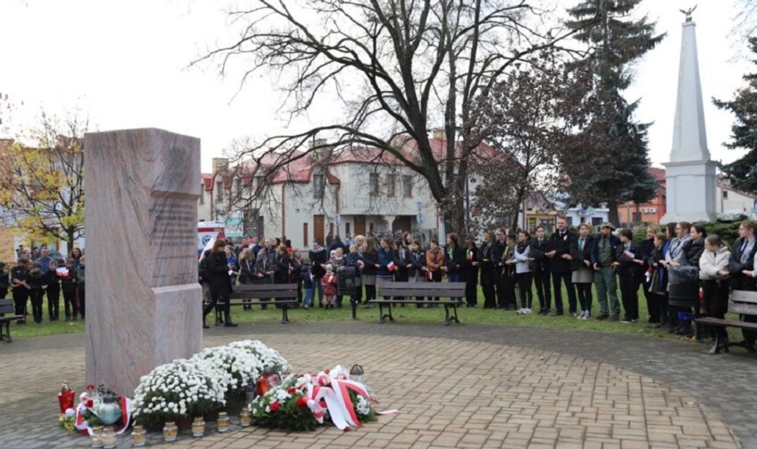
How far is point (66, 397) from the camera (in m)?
6.738
